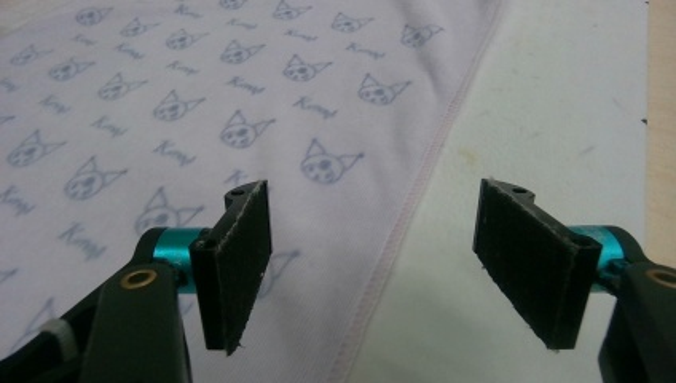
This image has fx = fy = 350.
Estimate how far from the lens the point at (520, 222) is. Measure in m. Leave out the unit. 0.081
Estimate how far from the lens the point at (628, 227) is. Measure in m. Leave out the unit. 0.135
Estimate how far from the lens the point at (552, 281) is. Measure in m. Leave out the unit. 0.070
Estimate how far from the lens the point at (247, 355) is. Measure in m. Leave out the unit. 0.115
Estimate how far from the lens the point at (310, 181) is. Measure in m. Leave out the unit. 0.161
Estimate how far from the lens the point at (531, 168) is. Measure in m. Leave out the unit. 0.156
What's the length of the vector from the point at (196, 275) to the point at (552, 281) in m? Leave out the unit. 0.072
